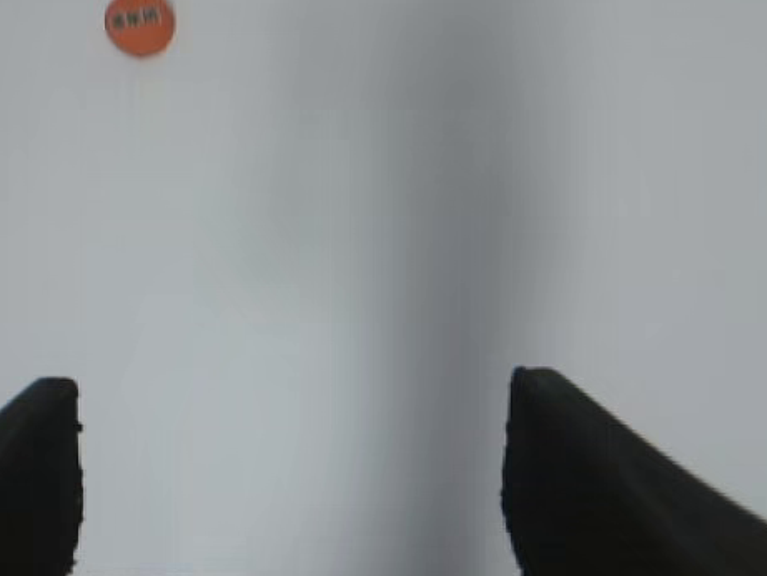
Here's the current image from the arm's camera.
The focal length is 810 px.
In the direction the gripper is pointing, how far off is the cap, in inches?
11.8 in
I'm trying to aim at the cap — tell me the sideways and up/down shift. Report lengths in inches.
Left 2.6 in and up 0.7 in
